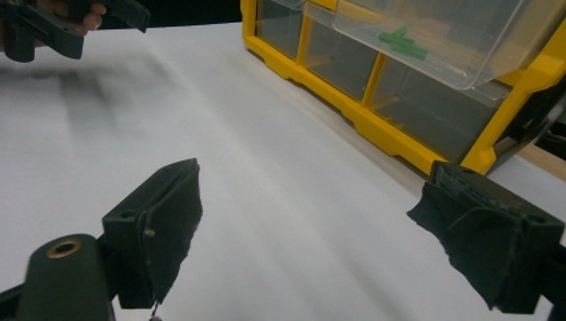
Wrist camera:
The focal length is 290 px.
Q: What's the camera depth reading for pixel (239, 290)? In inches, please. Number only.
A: 7.2
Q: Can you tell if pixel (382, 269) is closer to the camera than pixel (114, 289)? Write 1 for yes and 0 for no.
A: 0
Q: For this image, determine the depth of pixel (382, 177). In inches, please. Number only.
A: 11.0
